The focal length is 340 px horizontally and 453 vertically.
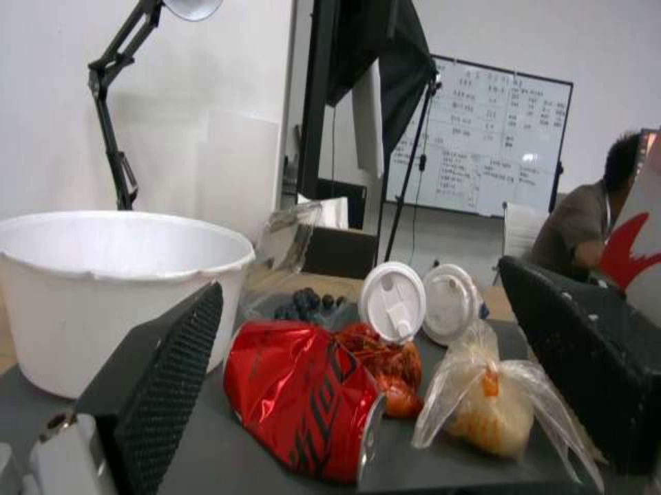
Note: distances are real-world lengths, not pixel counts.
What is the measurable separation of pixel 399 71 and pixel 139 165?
96.5cm

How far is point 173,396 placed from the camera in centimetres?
8.3

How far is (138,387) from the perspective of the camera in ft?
0.23

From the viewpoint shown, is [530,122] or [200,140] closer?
[200,140]

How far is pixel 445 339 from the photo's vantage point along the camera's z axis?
46.0cm

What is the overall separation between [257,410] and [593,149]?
135.98 inches

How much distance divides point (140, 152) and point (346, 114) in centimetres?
205.4

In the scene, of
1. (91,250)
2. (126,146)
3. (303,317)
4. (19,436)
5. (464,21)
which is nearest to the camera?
(19,436)

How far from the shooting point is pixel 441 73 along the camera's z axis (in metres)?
2.49

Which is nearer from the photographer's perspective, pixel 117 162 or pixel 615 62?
pixel 117 162

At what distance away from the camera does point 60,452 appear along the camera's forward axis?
0.194 feet

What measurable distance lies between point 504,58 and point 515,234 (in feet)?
4.16

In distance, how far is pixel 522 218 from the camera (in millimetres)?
1936

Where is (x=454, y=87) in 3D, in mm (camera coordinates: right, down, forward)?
(945, -939, 2513)

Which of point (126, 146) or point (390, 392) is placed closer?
point (390, 392)

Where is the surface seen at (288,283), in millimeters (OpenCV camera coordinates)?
(-63, 36, 528)

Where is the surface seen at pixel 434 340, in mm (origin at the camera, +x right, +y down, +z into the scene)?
(149, 93, 473)

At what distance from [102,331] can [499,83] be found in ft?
9.58

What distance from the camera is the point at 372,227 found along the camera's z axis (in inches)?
108.97

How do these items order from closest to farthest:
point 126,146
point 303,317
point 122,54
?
point 303,317
point 122,54
point 126,146

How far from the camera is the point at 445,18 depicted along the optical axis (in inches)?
97.26

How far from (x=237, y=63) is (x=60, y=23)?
0.35 m

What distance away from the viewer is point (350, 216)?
275.5 centimetres
